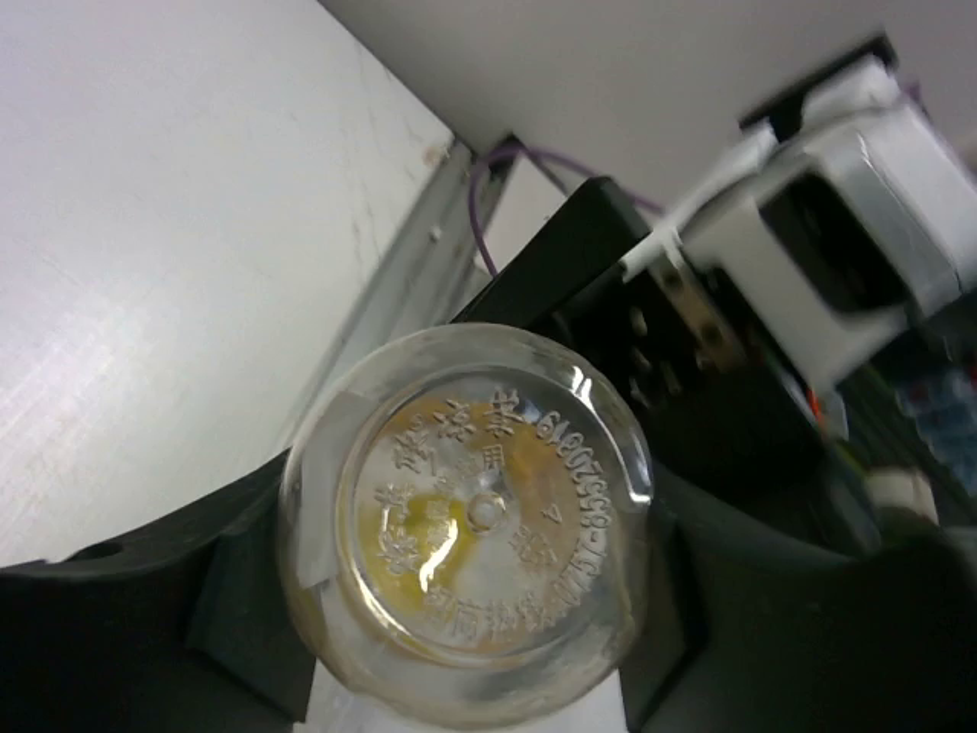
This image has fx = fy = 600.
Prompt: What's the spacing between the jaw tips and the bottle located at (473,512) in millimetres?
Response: 56 millimetres

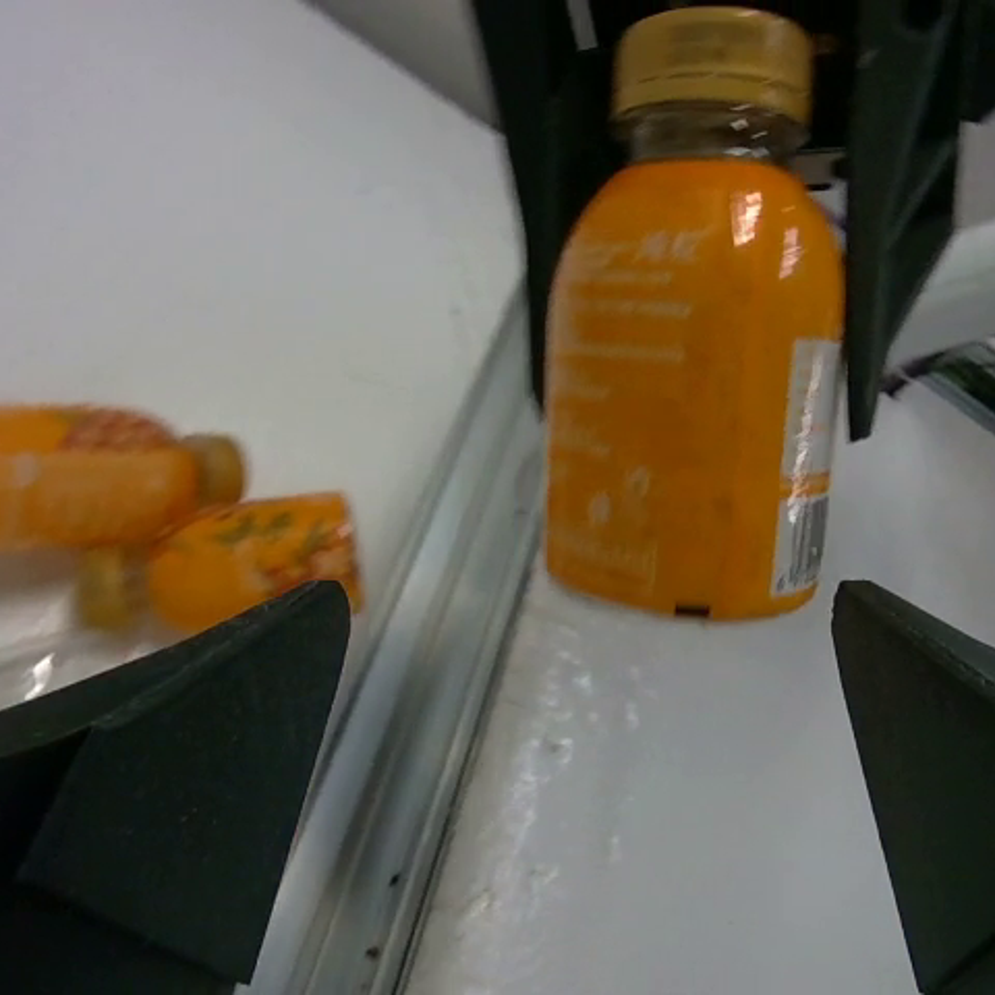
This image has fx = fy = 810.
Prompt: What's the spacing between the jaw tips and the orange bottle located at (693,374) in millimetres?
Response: 47 millimetres

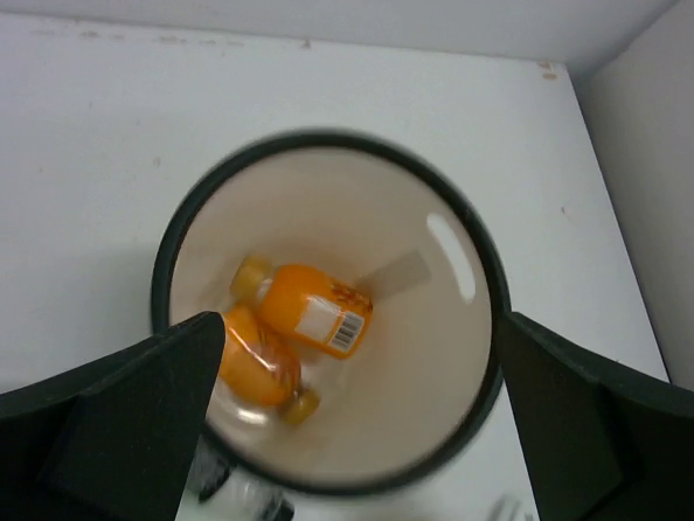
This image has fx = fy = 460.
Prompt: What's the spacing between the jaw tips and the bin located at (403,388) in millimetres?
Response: 173 millimetres

